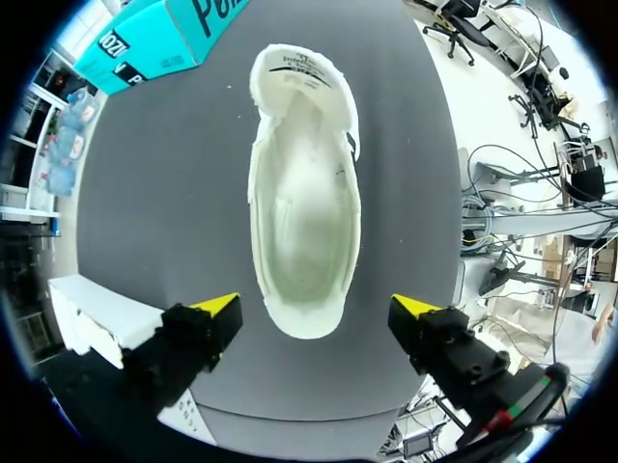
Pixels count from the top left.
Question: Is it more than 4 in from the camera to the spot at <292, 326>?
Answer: Yes.

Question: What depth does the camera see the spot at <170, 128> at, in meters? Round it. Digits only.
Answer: 0.21

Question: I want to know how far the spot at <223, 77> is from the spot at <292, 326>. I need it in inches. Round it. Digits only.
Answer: 13

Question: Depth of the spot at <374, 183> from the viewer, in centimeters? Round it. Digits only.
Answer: 23

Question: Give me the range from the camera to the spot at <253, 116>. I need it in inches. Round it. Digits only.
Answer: 9

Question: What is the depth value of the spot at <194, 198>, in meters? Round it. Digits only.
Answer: 0.21

